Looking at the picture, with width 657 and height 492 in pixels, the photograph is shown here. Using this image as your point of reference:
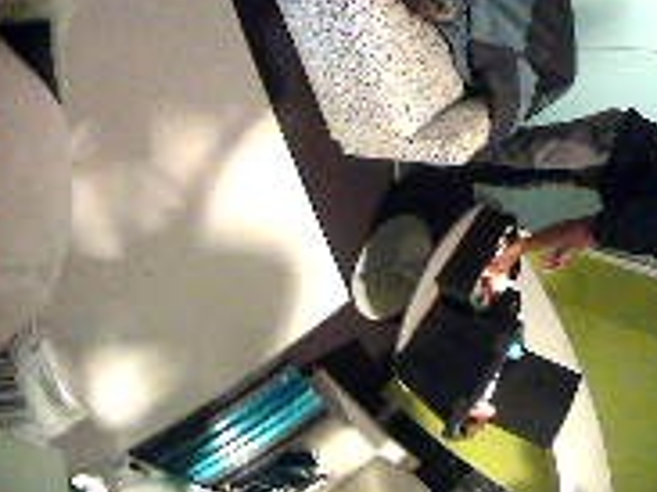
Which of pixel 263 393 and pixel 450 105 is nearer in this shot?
pixel 263 393

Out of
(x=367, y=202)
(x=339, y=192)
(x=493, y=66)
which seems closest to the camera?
(x=493, y=66)

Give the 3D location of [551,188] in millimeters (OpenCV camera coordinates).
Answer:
(1370, -310, 1303)

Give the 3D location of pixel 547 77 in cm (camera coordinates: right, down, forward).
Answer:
(73.2, -53.4, 60.2)

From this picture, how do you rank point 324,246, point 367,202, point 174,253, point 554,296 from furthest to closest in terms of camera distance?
point 554,296 → point 367,202 → point 324,246 → point 174,253

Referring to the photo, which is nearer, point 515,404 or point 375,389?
point 515,404

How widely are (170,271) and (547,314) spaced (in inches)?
73.27

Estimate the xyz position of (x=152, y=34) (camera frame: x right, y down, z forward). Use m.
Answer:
(-0.110, -0.124, 0.112)

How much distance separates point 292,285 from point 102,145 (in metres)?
0.174

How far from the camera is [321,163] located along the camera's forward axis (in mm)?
1057

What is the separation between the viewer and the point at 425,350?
832 mm

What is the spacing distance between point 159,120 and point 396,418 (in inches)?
91.57

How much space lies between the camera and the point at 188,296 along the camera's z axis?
181 millimetres

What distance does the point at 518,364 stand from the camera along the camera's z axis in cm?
73.6

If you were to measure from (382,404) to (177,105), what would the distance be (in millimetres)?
2252

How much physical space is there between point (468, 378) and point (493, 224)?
525 mm

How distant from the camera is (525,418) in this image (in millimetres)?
628

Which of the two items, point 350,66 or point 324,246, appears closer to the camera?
point 324,246

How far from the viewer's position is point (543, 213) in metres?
1.428

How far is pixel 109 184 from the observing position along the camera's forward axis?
0.131 metres

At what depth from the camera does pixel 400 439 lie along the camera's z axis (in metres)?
1.719

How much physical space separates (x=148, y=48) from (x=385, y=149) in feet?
2.417

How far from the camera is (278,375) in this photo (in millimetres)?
309
